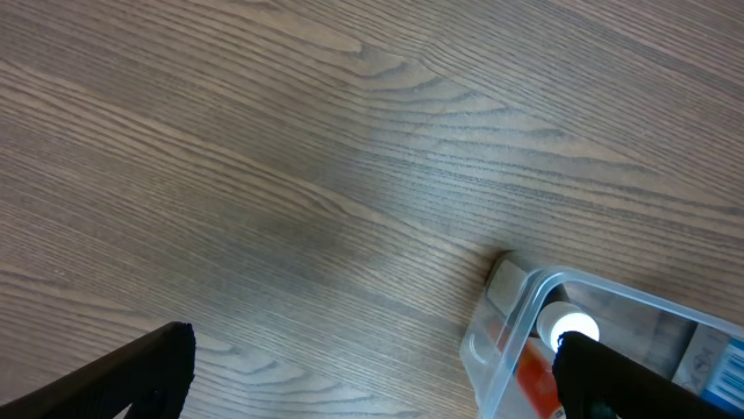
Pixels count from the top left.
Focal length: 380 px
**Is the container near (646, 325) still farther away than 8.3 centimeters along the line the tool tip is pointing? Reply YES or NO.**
YES.

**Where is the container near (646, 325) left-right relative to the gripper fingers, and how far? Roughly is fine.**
Right: 25 centimeters.

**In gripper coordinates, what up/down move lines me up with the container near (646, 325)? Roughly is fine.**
Down: 18 centimeters.

